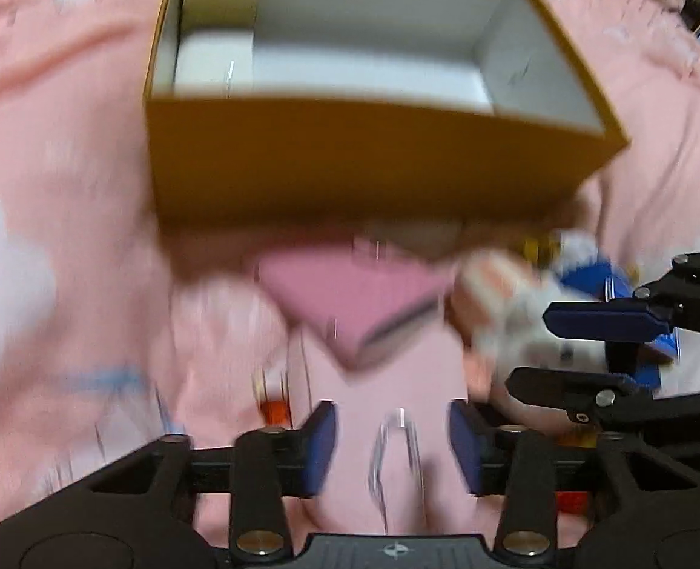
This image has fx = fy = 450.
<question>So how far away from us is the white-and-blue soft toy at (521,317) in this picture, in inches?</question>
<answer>About 8.6 in</answer>
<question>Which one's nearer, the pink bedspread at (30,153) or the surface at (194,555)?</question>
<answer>The surface at (194,555)</answer>
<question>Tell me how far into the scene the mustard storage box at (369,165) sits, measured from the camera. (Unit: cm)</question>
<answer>About 23.6 cm</answer>
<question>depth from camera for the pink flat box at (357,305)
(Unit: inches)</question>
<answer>About 8.7 in</answer>
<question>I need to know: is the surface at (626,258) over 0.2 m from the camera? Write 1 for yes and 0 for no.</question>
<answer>1</answer>
